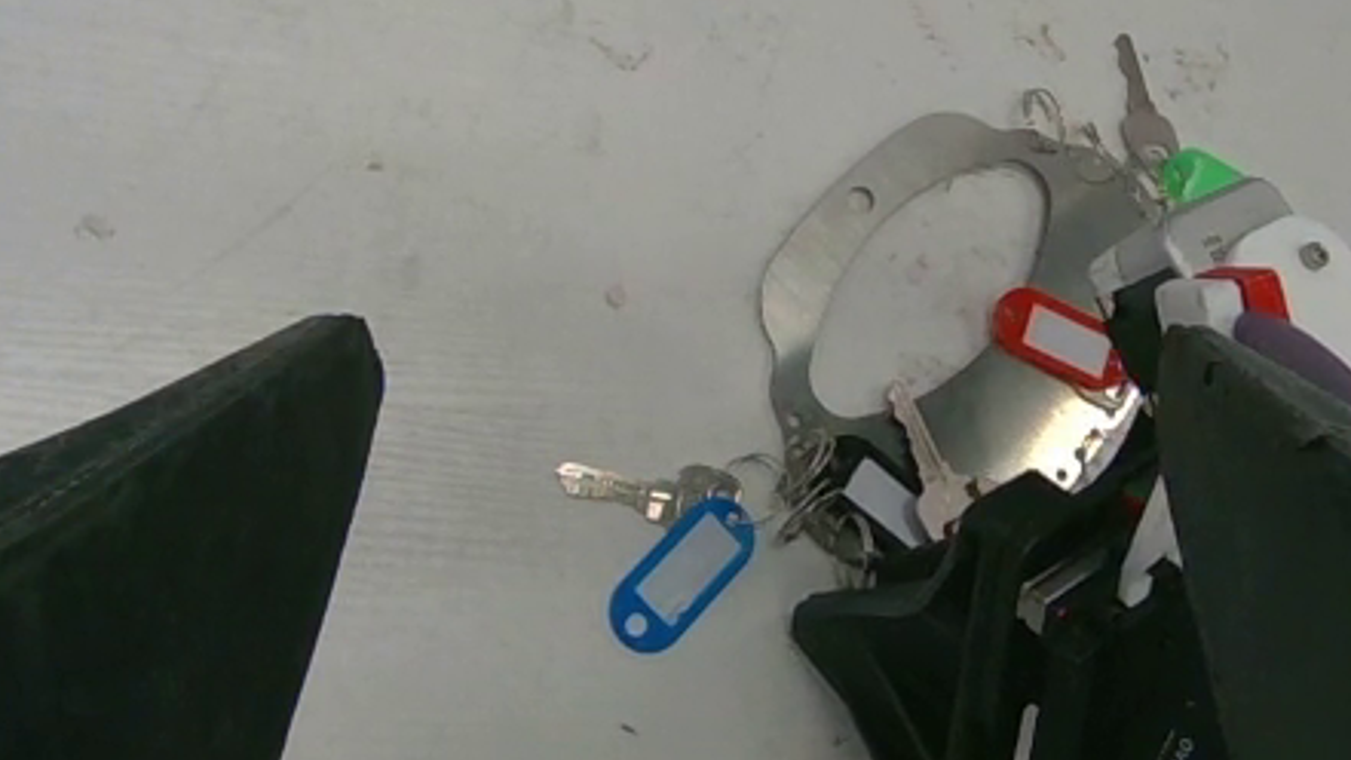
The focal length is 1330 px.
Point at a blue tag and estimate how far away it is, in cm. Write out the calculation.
Location: (666, 592)
Edge pixels: (621, 641), (741, 509)
Apparent size = √((741 - 621)² + (641 - 509)²) = 178 px
Physical size ≈ 4.8 cm
Distance from the camera = focal length × physical size / apparent size = 1330 × 4.8 / 178 = 35.9 cm
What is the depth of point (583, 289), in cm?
38.2
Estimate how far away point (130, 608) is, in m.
0.096
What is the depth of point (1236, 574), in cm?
12.0
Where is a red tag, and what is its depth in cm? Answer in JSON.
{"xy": [1046, 332], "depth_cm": 43.3}
